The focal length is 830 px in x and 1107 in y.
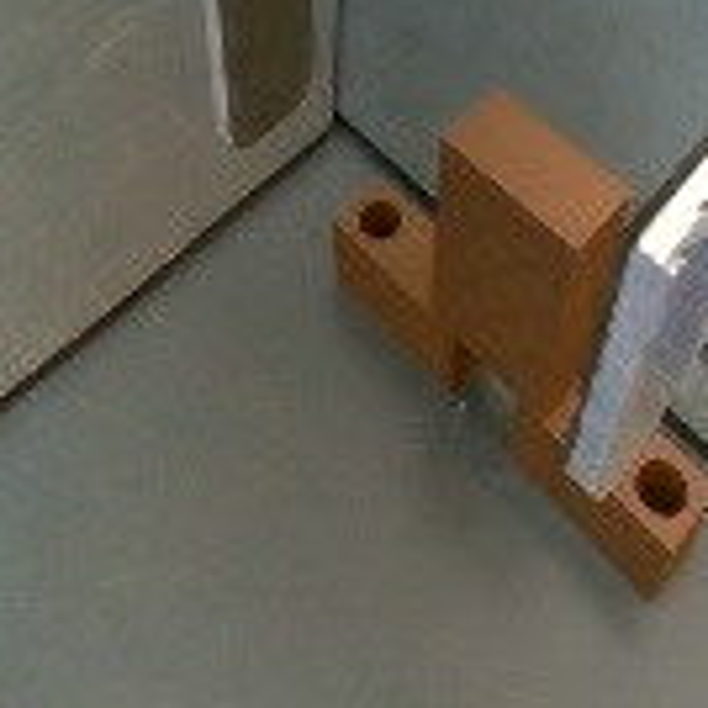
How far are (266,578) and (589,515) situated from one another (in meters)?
0.127

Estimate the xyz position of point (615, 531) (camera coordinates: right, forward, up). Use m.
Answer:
(0.100, 0.312, -0.051)

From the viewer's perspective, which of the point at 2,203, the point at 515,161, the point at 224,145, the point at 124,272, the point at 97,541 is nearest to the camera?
the point at 515,161

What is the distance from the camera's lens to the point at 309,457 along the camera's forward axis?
0.350m

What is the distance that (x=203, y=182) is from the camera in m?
0.405

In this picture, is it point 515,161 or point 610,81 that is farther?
point 610,81

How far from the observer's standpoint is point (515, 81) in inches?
15.53

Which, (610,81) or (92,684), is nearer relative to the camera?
(92,684)

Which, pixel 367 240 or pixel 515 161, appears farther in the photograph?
pixel 367 240

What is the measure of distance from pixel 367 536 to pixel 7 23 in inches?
8.77

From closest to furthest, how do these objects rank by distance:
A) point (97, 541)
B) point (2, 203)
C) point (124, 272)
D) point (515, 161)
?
point (515, 161) → point (97, 541) → point (2, 203) → point (124, 272)

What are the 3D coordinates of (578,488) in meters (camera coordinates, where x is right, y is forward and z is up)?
(0.087, 0.320, -0.040)

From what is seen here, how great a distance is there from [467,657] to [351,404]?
0.100 m

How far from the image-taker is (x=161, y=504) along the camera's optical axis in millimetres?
338

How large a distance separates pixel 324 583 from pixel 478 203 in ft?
0.404

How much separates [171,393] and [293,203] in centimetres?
10.4

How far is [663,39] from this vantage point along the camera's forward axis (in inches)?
14.06

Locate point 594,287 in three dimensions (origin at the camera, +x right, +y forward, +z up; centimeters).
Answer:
(8.5, 29.2, 1.7)

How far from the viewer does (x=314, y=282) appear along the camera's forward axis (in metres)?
0.398

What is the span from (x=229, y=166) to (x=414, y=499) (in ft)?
0.526

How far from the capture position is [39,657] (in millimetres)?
306

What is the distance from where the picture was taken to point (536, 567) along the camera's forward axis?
1.056 ft

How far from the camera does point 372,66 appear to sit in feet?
1.435
